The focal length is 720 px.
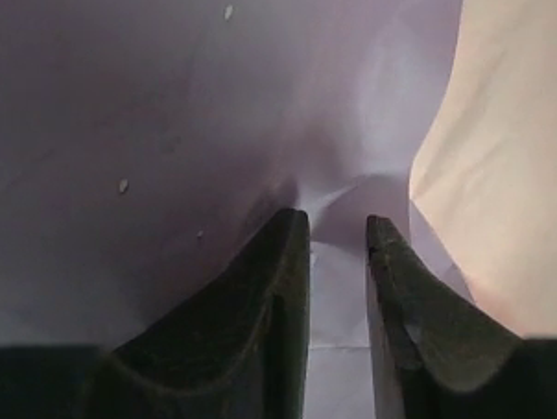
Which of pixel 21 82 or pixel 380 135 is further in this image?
pixel 380 135

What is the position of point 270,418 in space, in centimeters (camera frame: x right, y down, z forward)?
(-0.1, 2.0, 7.3)

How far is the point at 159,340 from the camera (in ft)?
0.28

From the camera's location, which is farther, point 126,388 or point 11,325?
point 11,325

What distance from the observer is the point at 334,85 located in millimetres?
137

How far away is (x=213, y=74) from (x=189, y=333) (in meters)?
0.04

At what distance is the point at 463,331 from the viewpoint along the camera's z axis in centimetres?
8.5

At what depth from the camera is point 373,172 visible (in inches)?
6.47

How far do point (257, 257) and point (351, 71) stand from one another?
0.04 m

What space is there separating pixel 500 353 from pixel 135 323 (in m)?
0.08

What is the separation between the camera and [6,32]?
8.5cm

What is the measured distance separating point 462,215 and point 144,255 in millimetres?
95

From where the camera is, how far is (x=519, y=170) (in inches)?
7.49

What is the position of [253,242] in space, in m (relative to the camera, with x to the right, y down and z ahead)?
(-0.004, 0.005, 0.124)

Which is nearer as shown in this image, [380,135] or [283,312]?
[283,312]

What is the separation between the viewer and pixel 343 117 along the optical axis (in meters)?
0.15

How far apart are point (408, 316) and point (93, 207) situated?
52 mm

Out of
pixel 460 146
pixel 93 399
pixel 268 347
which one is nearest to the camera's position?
pixel 93 399

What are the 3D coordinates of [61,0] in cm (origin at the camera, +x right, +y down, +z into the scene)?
(-2.6, -2.5, 8.7)

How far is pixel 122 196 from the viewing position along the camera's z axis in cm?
11.7

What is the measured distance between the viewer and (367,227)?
0.14 m

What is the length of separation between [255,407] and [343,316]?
117 millimetres

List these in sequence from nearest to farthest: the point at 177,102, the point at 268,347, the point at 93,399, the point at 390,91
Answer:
the point at 93,399 < the point at 268,347 < the point at 177,102 < the point at 390,91
